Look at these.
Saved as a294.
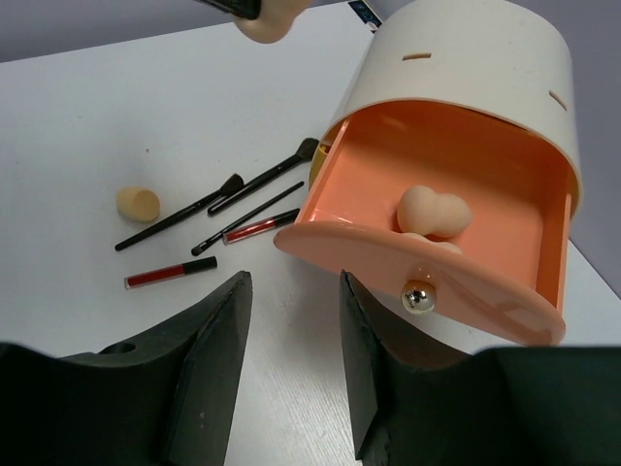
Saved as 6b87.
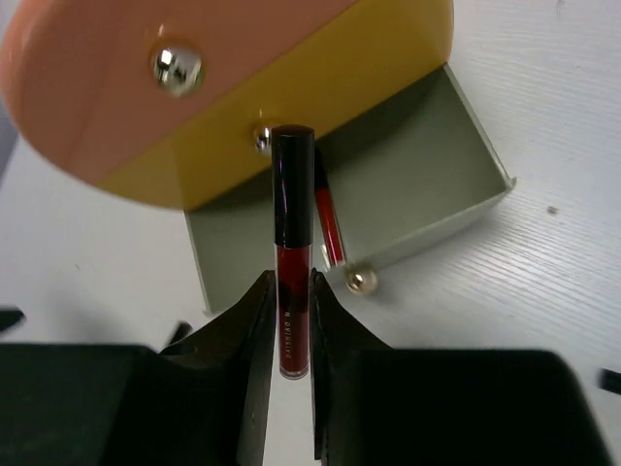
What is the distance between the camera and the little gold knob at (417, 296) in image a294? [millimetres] Looks like 247 mm.
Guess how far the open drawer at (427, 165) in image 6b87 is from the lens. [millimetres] Close to 273 mm.
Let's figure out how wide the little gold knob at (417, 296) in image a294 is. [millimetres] Roughly 22 mm.
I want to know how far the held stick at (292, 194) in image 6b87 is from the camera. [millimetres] Around 121 mm.
